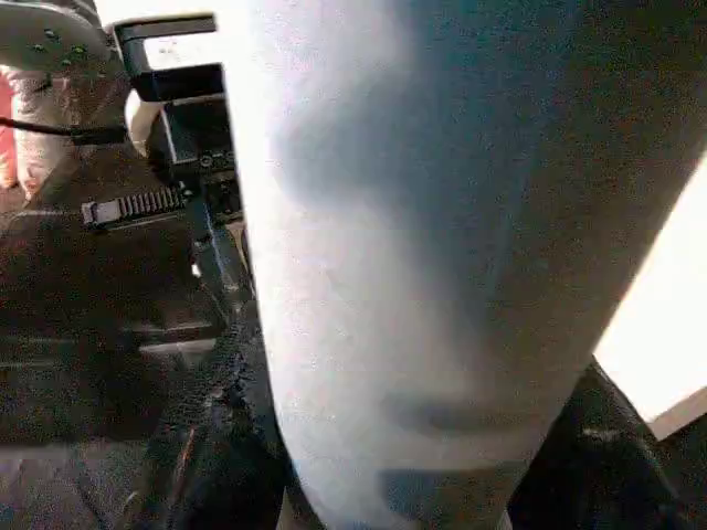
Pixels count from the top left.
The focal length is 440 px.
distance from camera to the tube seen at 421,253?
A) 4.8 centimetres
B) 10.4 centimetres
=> A) 4.8 centimetres
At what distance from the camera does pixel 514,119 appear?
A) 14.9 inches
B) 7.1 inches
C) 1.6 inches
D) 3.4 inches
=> C) 1.6 inches
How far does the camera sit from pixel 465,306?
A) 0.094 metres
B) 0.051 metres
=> B) 0.051 metres
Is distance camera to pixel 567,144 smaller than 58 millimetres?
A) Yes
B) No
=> A) Yes
